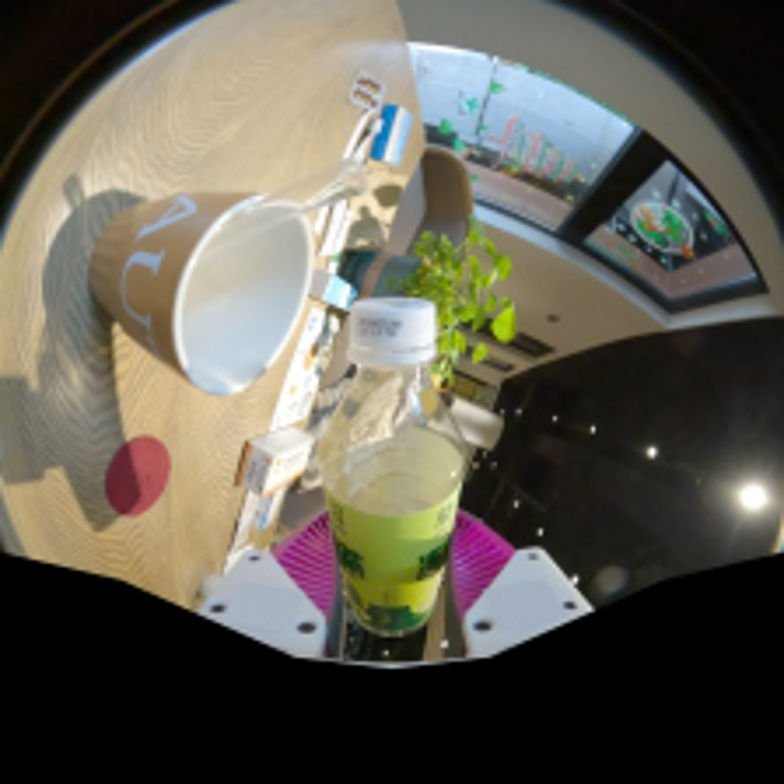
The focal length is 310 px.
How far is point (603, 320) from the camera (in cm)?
197.7
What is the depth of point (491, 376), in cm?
608.9
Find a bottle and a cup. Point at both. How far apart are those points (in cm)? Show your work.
Bottle: at (393, 460), depth ~ 9.1 cm
Cup: at (166, 257), depth ~ 7.3 cm
Difference across the image ~ 10.1 cm
Depth difference = 9.1 - 7.3 = 1.8 cm
Distance = sqrt(difference across the image**2 + depth difference**2) = sqrt(10.1**2 + 1.8**2) = 10.3 cm
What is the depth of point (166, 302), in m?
0.076
